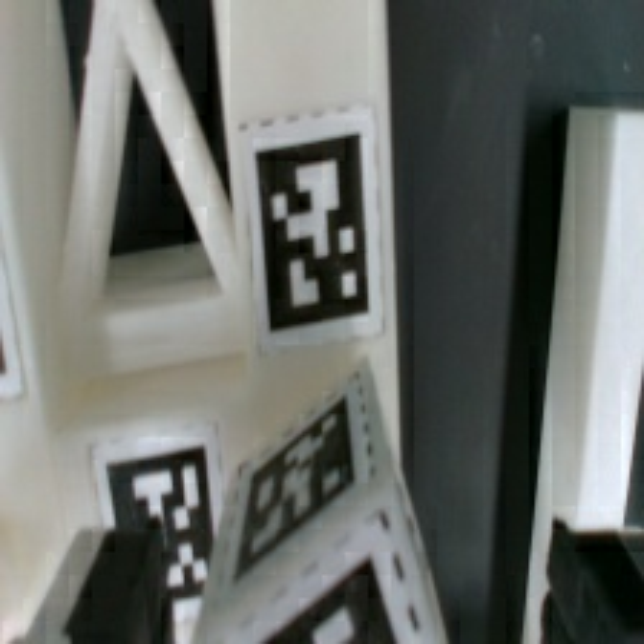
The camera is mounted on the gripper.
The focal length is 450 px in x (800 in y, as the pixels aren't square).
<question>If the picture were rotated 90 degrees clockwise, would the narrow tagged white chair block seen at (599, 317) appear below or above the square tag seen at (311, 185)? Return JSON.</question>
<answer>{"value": "below"}</answer>
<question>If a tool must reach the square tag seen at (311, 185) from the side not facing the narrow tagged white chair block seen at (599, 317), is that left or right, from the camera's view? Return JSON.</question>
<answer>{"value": "left"}</answer>
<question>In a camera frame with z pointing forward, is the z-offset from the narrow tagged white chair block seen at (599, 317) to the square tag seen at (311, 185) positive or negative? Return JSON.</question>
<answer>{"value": "negative"}</answer>
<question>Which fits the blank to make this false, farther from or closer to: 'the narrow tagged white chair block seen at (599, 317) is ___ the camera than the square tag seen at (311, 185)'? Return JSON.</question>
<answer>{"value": "closer to"}</answer>
